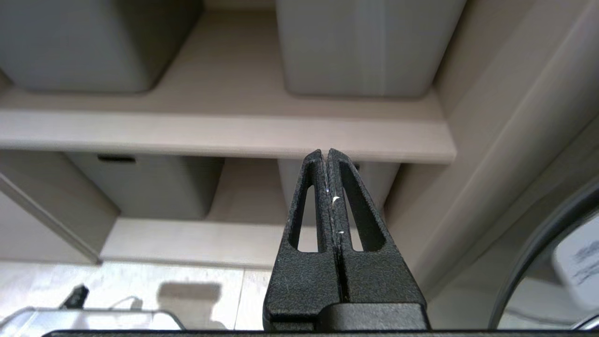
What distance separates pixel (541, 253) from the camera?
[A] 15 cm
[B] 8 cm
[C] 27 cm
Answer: C
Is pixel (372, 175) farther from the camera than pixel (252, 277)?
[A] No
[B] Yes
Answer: A
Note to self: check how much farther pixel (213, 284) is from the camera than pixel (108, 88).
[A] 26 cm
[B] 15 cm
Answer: A
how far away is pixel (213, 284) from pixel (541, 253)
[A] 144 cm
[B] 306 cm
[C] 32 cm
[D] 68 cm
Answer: D
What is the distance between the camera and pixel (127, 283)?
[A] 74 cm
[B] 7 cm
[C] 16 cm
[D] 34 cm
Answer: A
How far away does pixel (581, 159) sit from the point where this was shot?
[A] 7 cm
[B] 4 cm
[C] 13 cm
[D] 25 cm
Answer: D
